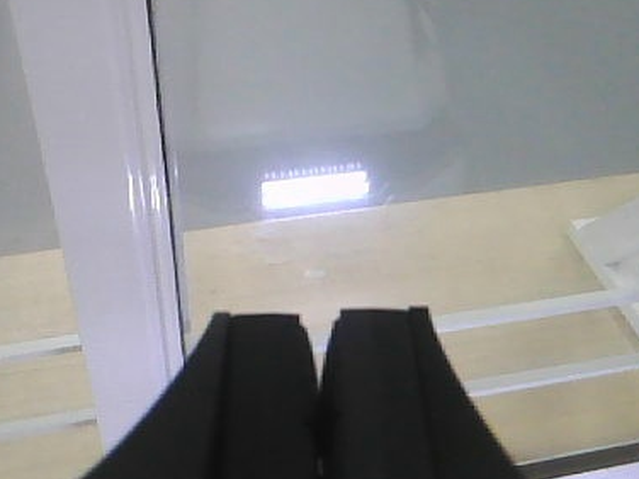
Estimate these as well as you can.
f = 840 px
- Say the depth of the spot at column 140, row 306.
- ~66.8 centimetres
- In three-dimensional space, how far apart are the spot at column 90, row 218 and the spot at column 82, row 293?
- ~7.5 centimetres
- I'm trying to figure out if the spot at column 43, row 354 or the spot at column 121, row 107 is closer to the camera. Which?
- the spot at column 121, row 107
